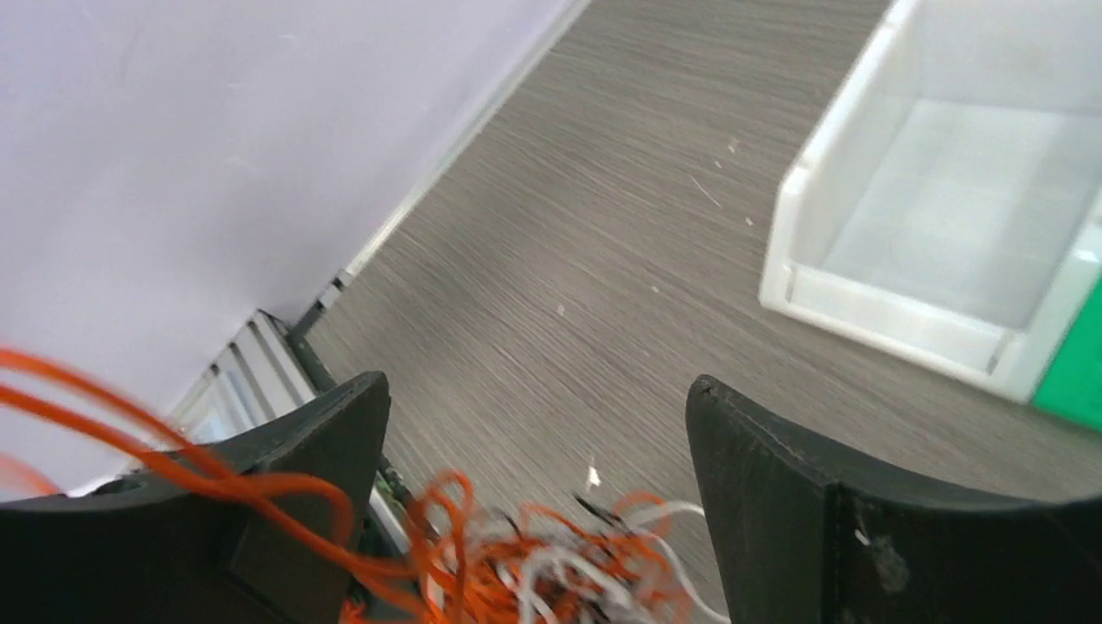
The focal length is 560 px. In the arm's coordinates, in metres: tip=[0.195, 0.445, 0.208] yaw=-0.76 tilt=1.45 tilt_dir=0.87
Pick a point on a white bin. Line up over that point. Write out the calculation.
White bin: pixel (935, 239)
Spot straight below the gripper: (711, 525)
Offset right in the image ≈ 0.145 m
Offset up in the image ≈ 0.131 m
Image right, in the arm's axes = (cos(yaw), sin(yaw)) = (cos(-0.76), sin(-0.76)) = (0.725, -0.689)
Image up, in the arm's axes = (-sin(yaw), cos(yaw)) = (0.689, 0.725)
Move = offset right × image right + offset up × image up = 0.145 × (0.725, -0.689) + 0.131 × (0.689, 0.725) = (0.195, -0.005) m
Goal = tip + move = (0.195, 0.445) + (0.195, -0.005) = (0.390, 0.440) m
Distance to move = √(0.195² + (-0.005)²) = 0.195 m
Already lined up (within 0.02 m)? 0.195 ≥ 0.02, so no
